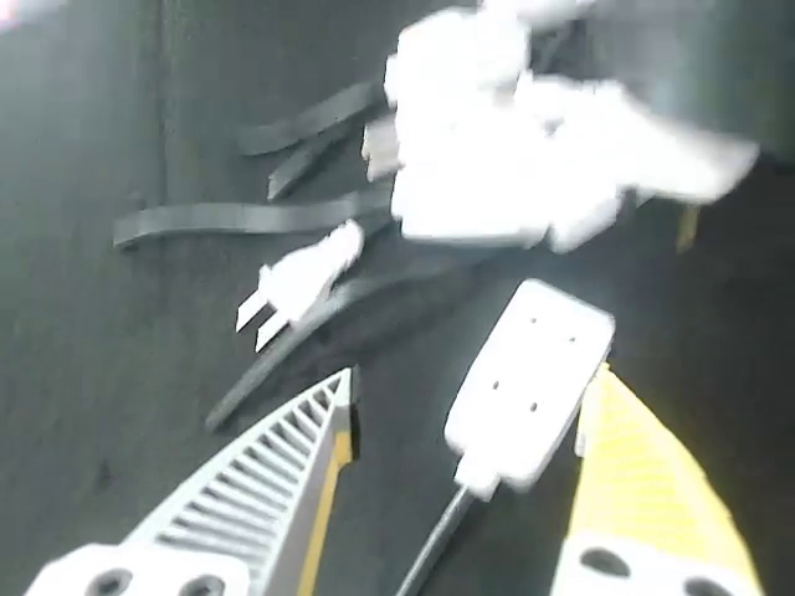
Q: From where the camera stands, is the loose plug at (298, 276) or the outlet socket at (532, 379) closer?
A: the outlet socket
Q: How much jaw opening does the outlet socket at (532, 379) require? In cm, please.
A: 3.2 centimeters
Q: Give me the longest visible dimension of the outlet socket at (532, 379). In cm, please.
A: 6.5 centimeters
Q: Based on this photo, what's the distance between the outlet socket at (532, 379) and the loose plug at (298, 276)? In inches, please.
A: 3.6 inches
